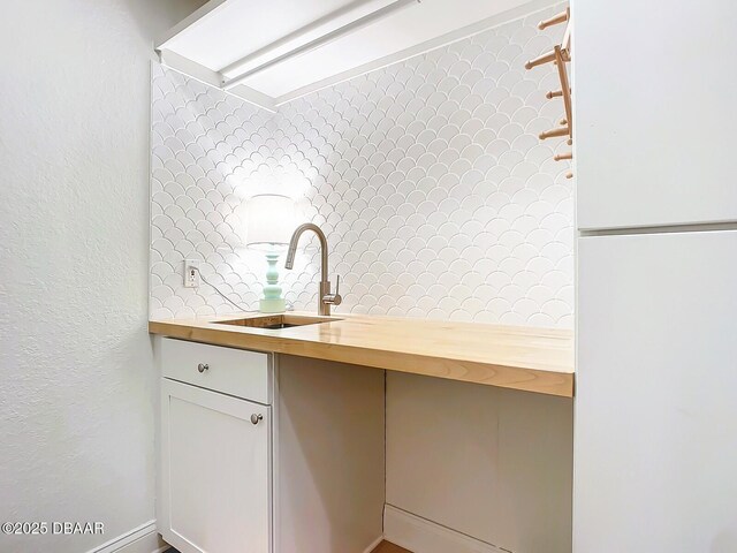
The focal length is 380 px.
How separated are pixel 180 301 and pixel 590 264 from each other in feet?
4.84

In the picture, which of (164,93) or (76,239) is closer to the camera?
(76,239)

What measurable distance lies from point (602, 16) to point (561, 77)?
0.29 m

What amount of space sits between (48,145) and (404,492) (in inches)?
68.3

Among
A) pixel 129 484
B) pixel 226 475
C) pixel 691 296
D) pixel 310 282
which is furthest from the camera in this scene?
pixel 310 282

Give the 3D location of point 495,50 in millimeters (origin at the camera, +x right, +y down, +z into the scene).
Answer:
(440, -782, 1316)

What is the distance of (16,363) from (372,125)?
149 centimetres

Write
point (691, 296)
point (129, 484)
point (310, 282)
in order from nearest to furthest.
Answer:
1. point (691, 296)
2. point (129, 484)
3. point (310, 282)

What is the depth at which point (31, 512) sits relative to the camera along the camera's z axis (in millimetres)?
1176

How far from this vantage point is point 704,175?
510 millimetres

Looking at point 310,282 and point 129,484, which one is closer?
point 129,484

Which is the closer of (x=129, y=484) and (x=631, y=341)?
(x=631, y=341)

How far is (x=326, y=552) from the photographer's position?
1229mm

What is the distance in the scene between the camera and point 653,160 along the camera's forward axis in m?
0.54

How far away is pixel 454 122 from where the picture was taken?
1404mm

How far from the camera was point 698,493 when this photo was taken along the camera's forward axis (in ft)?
1.69

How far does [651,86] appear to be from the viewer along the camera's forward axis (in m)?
0.54

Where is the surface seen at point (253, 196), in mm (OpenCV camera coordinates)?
(-529, -370, 1759)

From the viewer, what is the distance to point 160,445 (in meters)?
1.45

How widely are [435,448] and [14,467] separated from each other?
1.34 meters

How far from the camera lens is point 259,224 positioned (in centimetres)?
168

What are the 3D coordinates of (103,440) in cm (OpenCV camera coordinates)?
(-93, 58, 134)

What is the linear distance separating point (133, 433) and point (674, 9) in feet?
6.07
